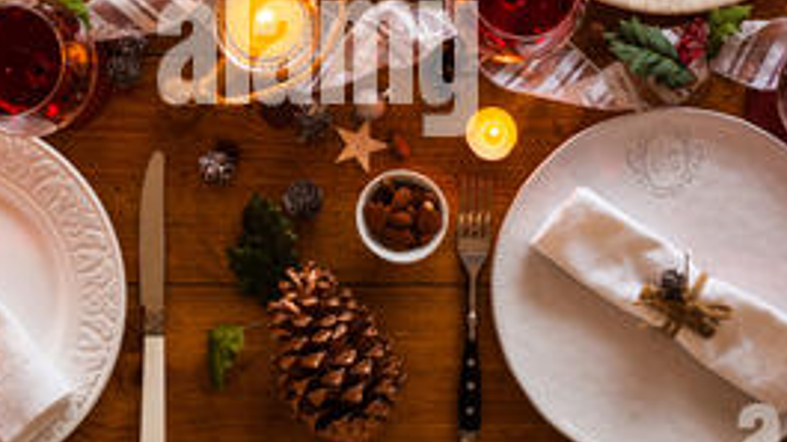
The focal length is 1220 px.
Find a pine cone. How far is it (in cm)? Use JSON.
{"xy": [334, 360], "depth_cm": 82.4}
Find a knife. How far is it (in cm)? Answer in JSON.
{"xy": [152, 312], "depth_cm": 86.8}
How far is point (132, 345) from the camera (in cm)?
87.7
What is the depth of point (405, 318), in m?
0.879
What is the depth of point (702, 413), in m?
0.852
